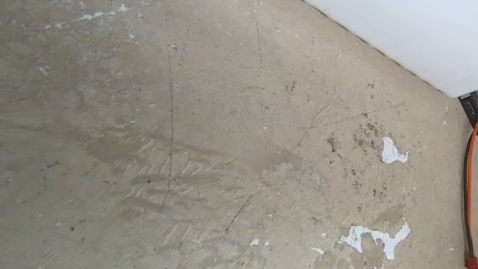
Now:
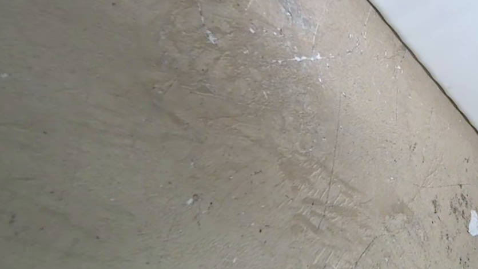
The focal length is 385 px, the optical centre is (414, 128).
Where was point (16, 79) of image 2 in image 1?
out of view
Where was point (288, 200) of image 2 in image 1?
[109, 185]
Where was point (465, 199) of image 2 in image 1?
[374, 127]
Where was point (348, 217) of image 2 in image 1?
[206, 183]
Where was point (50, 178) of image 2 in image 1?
out of view
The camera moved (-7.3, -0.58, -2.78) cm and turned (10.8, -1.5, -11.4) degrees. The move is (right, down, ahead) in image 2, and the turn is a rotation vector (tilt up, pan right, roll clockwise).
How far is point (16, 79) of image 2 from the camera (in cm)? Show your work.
Same point in image 1: out of view, so can't triangulate
Depth by eye ≈ 13.1 cm
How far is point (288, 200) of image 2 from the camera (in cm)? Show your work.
Same point in image 1: (109, 185)
Lens distortion: small, but non-square pixels can throw off triangulation
Depth by eye ≈ 20.1 cm
